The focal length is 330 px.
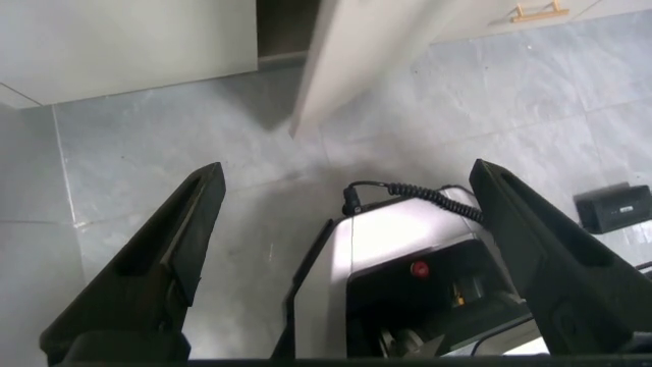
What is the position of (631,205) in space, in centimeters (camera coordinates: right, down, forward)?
(83.5, 4.5, 86.3)

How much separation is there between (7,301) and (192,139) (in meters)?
0.414

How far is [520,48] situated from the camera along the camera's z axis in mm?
955

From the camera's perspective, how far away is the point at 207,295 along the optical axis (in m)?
0.704

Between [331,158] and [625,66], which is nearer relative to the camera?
[331,158]

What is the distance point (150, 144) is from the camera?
0.714 metres

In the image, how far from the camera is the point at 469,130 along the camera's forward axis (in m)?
0.868

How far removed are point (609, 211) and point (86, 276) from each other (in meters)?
1.266

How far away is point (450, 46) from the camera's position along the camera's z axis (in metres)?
0.901

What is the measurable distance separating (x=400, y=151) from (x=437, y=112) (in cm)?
15.4

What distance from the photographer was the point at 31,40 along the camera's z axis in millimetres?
414

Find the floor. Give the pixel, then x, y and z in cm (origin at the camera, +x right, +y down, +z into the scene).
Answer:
(133, 133), at (-40.9, -12.1, 70.9)

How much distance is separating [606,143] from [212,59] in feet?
3.616

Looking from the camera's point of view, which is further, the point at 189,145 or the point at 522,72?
the point at 522,72

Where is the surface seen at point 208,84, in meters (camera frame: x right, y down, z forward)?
(-0.261, -0.240, 0.751)

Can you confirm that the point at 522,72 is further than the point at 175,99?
Yes

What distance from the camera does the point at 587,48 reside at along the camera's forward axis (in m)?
1.009

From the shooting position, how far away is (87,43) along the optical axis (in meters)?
0.446
